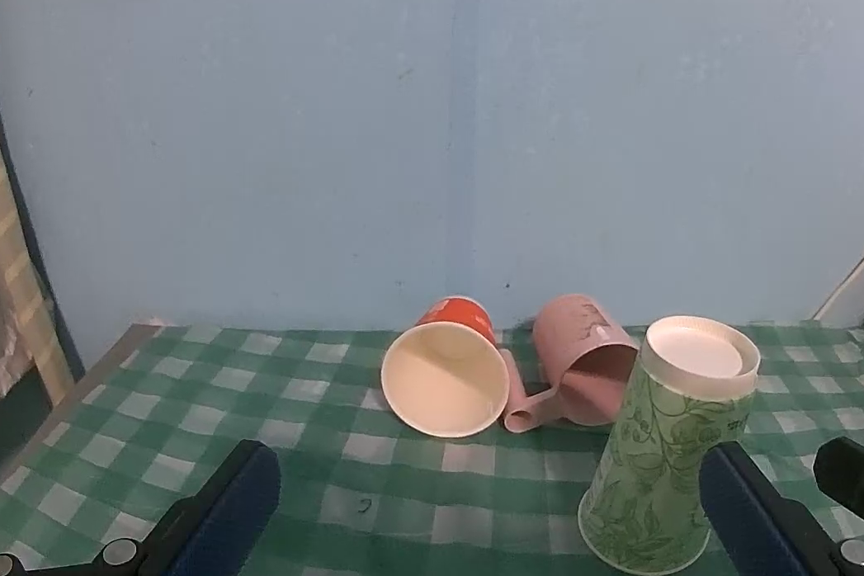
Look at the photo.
<question>Which sits in front relative to the camera, the green patterned paper cup at (694, 374) or the pink mug at (579, 325)?</question>
<answer>The green patterned paper cup</answer>
<question>What does the orange paper cup at (441, 374) measure across?</question>
<answer>About 8.9 cm</answer>
